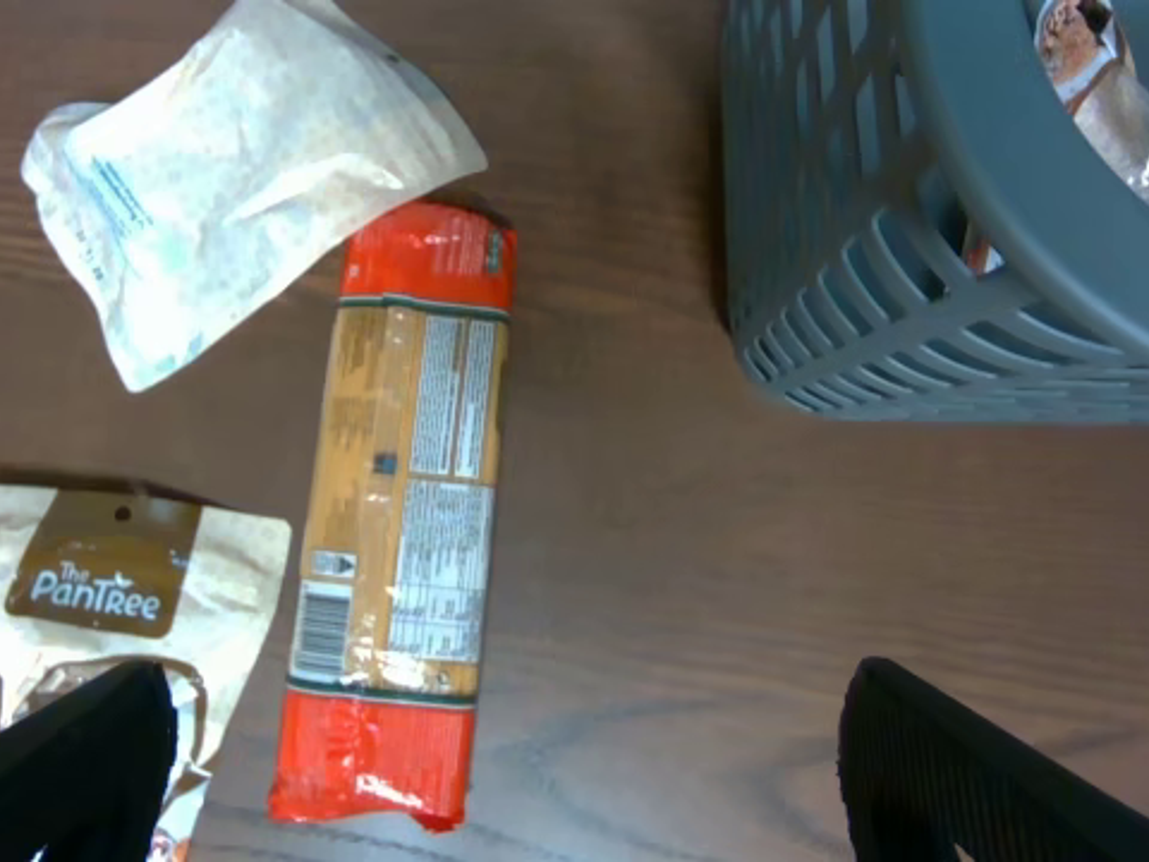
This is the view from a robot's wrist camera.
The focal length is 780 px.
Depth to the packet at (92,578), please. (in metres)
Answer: roughly 0.348 metres
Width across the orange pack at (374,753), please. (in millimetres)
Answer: roughly 83 millimetres
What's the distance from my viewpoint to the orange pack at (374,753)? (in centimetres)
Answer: roughly 34.1 centimetres
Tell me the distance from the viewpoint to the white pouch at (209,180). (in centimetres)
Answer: roughly 37.2 centimetres
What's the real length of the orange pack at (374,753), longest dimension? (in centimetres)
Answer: roughly 28.0 centimetres
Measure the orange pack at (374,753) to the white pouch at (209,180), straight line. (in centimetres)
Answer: roughly 27.6 centimetres
